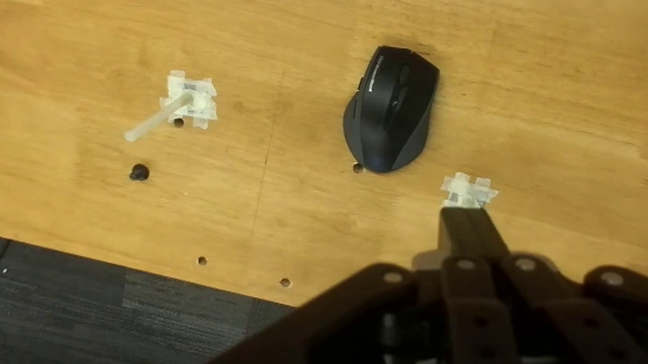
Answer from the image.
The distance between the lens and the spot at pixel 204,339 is 1488 mm.
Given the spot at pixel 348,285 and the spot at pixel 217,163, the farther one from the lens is the spot at pixel 217,163.
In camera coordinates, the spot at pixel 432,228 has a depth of 464 mm.
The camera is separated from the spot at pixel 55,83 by 466 mm.
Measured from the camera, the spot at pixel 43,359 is 1573 mm away.
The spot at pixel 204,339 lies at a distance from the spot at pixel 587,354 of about 1510 mm.
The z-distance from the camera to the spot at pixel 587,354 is 85 mm.
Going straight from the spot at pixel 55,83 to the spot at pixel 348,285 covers 433 mm.
